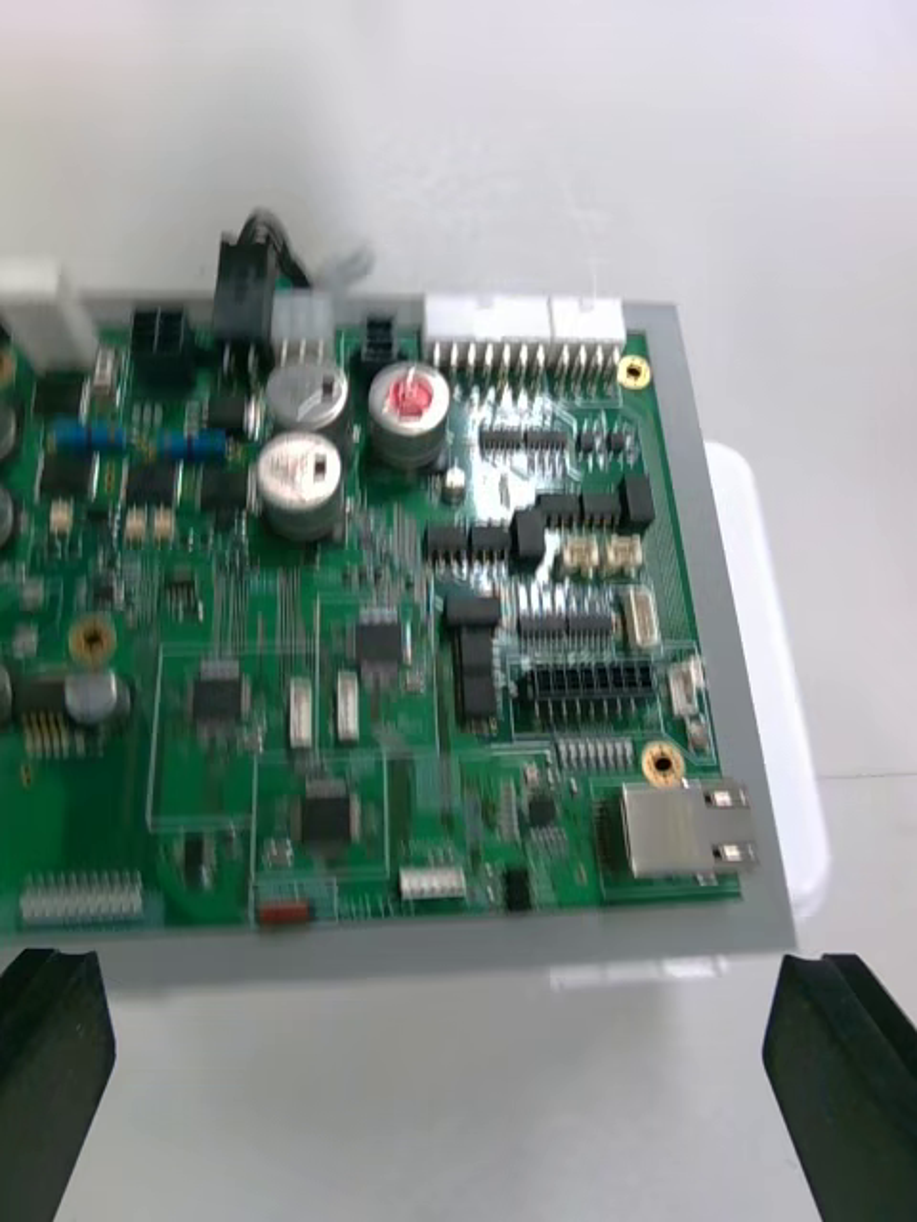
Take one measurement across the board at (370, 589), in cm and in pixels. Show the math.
Real span: about 13.0 cm
Endpoints: (366, 319), (377, 920)
Span in pixels = sqrt((377 - 366)^2 + (920 - 319)^2) = 601 px
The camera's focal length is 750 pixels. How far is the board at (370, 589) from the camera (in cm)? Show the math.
Distance = focal length * real span / span in pixels = 750 * 13.0 / 601 = 16.2 cm
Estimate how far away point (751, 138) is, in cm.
45.5
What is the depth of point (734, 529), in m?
0.225
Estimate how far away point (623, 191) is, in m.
0.427
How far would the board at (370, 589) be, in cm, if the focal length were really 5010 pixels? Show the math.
Distance = focal length * real span / span in pixels = 5010 * 13.0 / 601 = 108.4 cm
